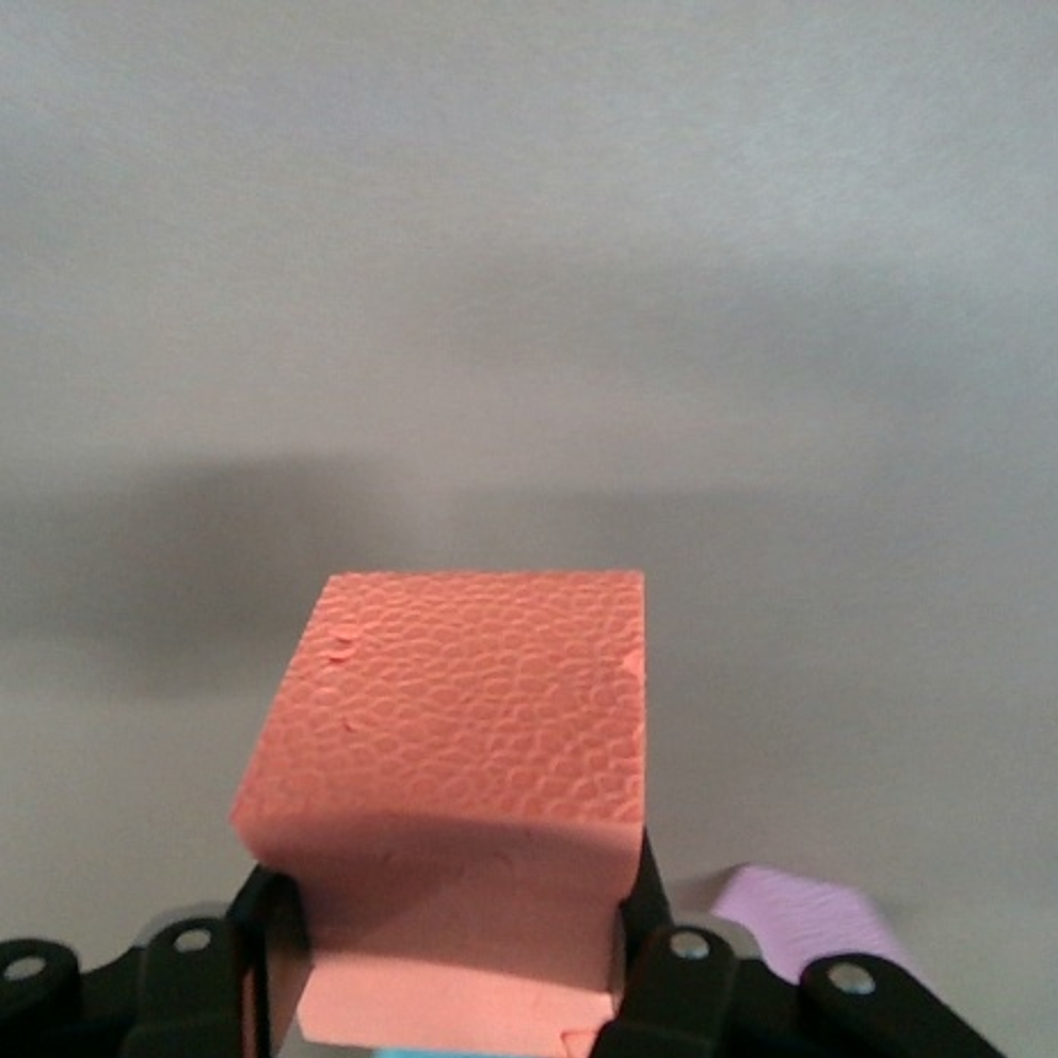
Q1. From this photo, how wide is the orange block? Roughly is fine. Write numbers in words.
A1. Two inches.

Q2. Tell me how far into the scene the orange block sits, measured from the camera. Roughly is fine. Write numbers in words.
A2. Five inches.

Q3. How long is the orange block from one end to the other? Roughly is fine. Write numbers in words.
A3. Three inches.

